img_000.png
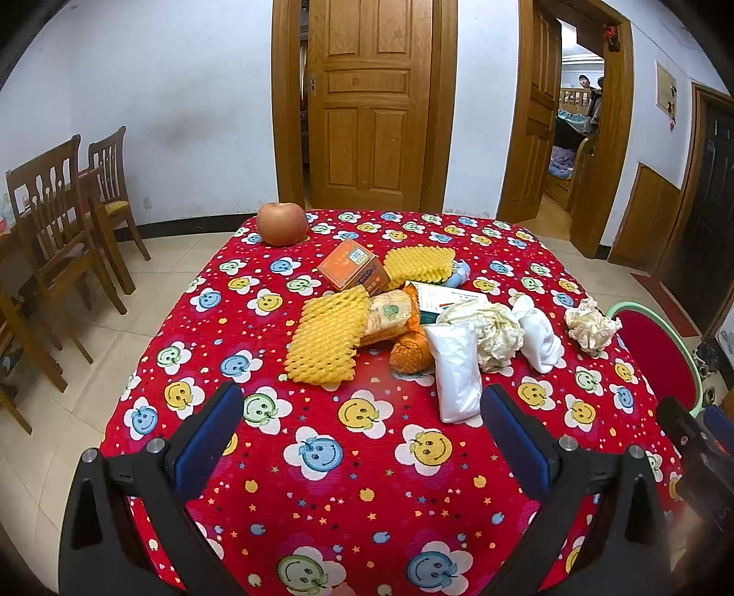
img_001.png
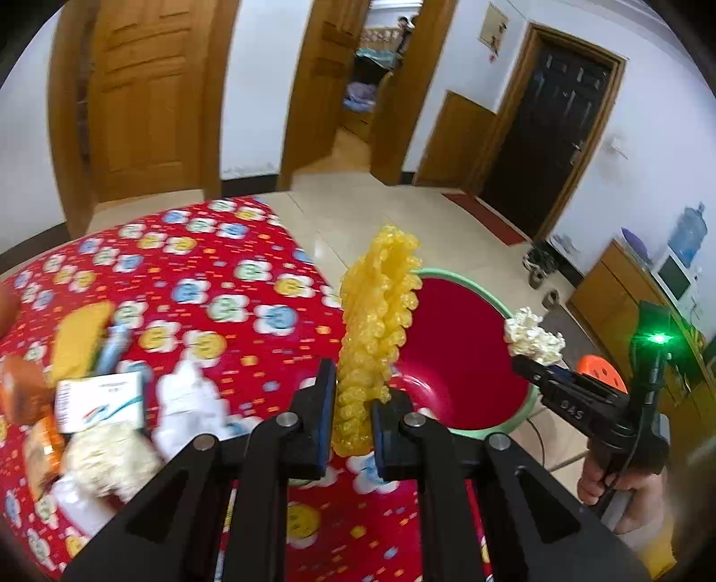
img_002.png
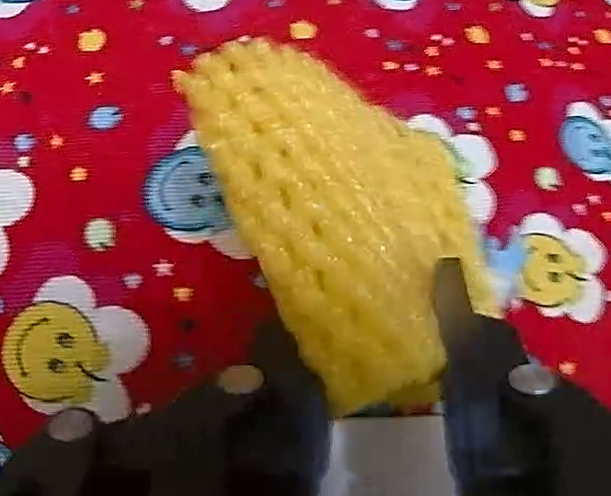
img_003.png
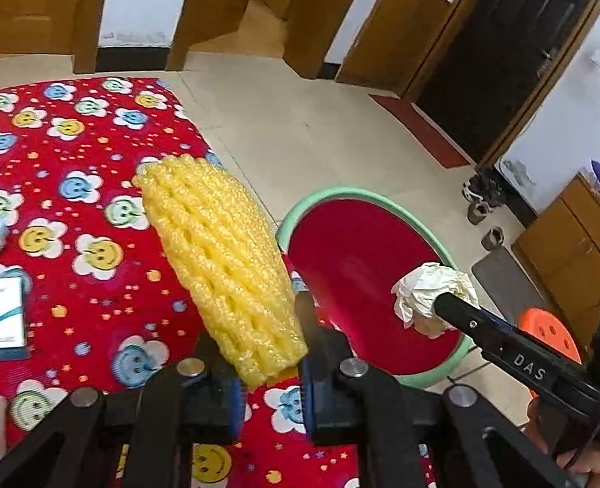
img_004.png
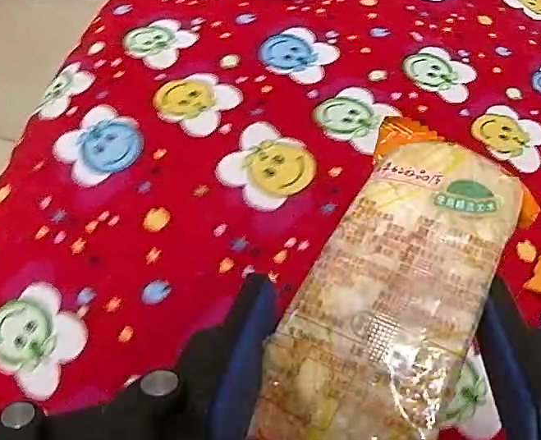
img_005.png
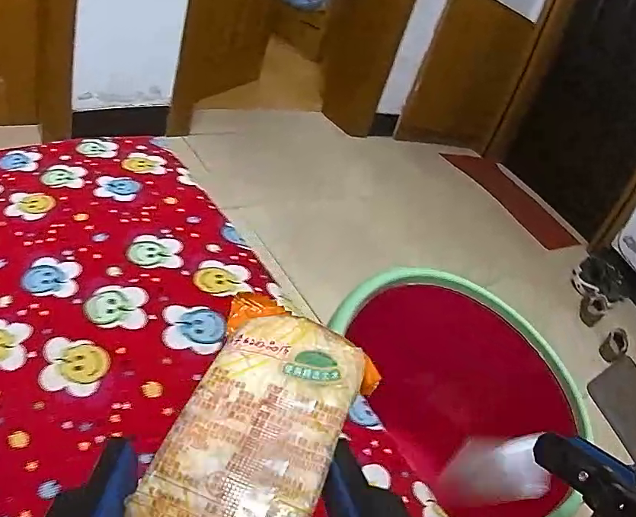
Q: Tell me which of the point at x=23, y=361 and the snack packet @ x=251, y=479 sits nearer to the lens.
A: the snack packet @ x=251, y=479
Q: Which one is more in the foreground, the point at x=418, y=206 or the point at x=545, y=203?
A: the point at x=418, y=206
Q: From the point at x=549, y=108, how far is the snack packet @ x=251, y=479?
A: 281.2 cm
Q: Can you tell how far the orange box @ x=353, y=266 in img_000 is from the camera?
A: 24.8 cm
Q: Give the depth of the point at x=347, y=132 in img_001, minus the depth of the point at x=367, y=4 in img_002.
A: 287.6 cm
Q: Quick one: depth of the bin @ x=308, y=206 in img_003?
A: 37.8 cm
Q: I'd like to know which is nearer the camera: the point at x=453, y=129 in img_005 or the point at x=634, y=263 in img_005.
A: the point at x=634, y=263 in img_005
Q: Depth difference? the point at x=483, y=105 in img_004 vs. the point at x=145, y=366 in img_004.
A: 6.6 cm
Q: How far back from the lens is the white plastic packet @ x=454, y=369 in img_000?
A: 17.5 cm
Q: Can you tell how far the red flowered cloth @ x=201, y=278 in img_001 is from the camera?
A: 26.2 cm
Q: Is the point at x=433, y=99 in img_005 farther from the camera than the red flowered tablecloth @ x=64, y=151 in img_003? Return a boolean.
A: true
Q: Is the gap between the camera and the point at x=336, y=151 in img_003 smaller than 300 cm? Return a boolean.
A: true
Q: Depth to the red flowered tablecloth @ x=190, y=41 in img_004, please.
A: 24.8 cm
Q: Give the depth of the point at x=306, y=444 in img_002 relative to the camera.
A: 8.0 cm
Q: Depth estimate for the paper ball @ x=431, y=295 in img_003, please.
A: 24.0 cm
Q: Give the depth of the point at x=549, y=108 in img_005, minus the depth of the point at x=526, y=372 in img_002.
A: 228.5 cm
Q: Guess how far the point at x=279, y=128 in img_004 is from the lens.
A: 21.6 cm
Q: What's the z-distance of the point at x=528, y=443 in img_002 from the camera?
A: 7.6 cm
